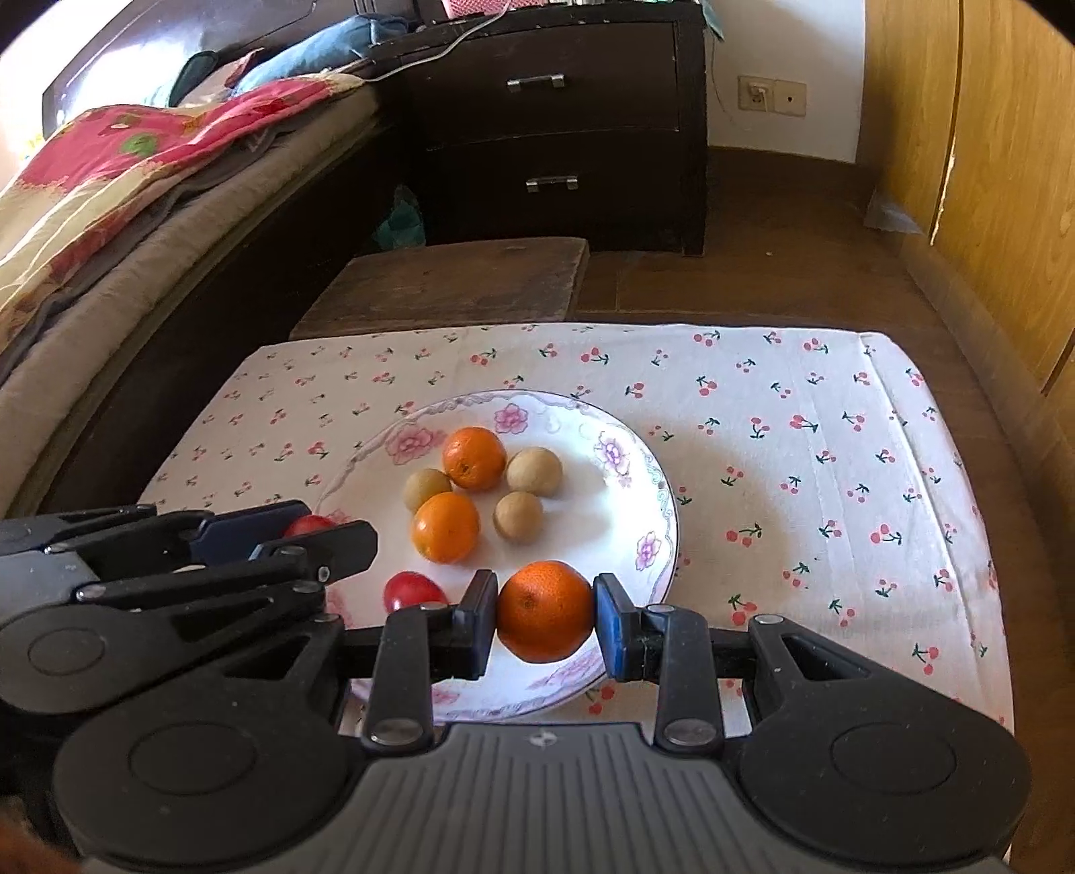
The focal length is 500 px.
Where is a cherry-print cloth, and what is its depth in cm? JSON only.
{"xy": [807, 456], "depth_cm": 26.0}
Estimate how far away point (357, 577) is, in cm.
24.5
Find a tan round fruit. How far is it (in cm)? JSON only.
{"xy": [535, 471], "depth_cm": 25.2}
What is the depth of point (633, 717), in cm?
19.3
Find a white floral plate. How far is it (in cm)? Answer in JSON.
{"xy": [610, 517], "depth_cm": 24.8}
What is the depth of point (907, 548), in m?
0.210
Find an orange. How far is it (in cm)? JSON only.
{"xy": [546, 605], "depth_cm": 12.6}
